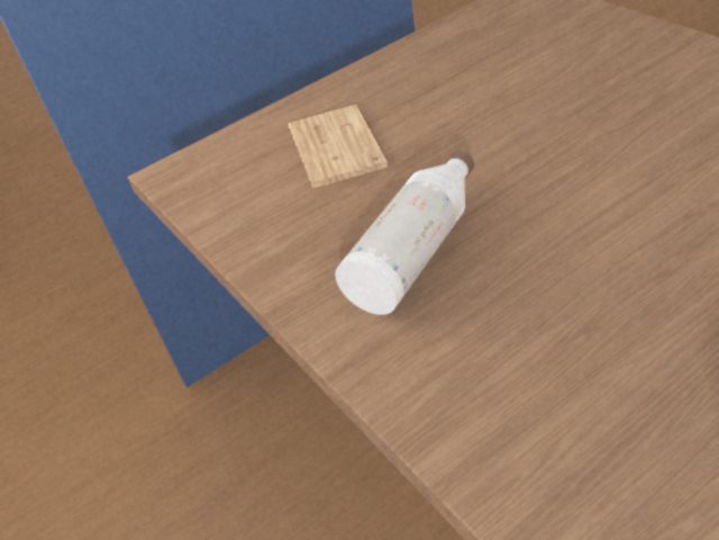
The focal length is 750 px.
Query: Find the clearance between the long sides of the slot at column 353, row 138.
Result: Around 20 mm.
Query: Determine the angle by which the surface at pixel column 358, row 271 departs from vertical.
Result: Around 0 deg.
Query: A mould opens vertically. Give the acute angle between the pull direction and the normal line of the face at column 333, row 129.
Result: Around 0 deg.
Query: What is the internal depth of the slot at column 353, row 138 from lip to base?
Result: Around 3 mm.
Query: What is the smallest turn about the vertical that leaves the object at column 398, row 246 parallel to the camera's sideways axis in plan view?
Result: Around 59 deg.
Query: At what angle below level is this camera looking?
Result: Around 43 deg.
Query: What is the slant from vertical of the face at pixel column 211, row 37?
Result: Around 0 deg.
